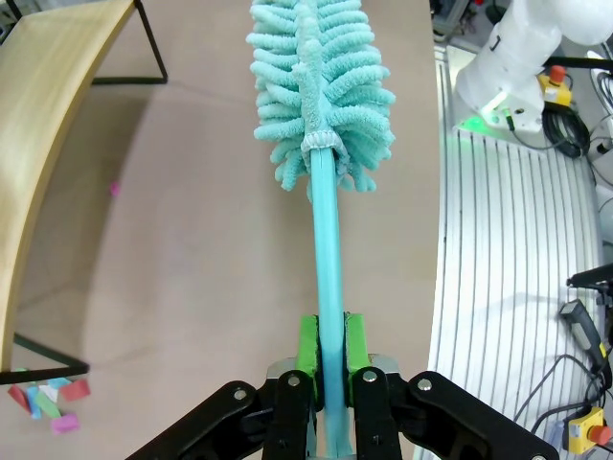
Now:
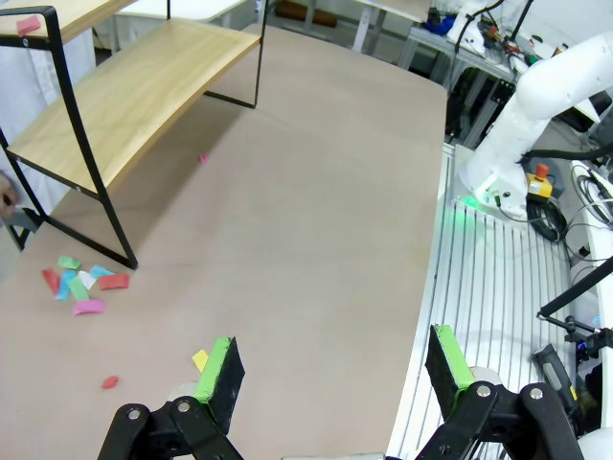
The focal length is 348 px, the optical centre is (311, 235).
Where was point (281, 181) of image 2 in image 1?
[220, 195]
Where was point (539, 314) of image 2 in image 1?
[570, 284]
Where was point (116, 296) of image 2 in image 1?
[83, 406]
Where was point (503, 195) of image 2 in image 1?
[515, 113]
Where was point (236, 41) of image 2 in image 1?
[100, 21]
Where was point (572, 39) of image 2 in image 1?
out of view
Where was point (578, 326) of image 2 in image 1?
[611, 282]
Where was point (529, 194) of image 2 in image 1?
[545, 104]
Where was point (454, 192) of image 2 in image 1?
[455, 115]
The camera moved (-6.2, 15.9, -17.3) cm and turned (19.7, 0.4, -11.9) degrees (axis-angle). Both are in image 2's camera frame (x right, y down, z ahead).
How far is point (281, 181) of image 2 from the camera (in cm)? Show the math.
Same point in image 1: (220, 195)
Lens distortion: small
With the camera's turn undone = (220, 195) rotated by (-19.7, -0.4, 11.9) degrees = (214, 297)
Disparity in y = 297 - 181 = 116 px
Pixels from centre = 297 - 235 = 62 px
Depth = (focal length * move down - pixels from centre * move ahead) / disparity = (348 * 15.9 - 62 * (-17.3)) / 116 = (5533.2 - (-1072.6)) / 116 = 6605.8 / 116 = 56.9 cm
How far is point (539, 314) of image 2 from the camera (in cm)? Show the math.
Same point in image 1: (570, 284)
Lens distortion: too large to triangulate
Estimated depth ≈ 56.3 cm
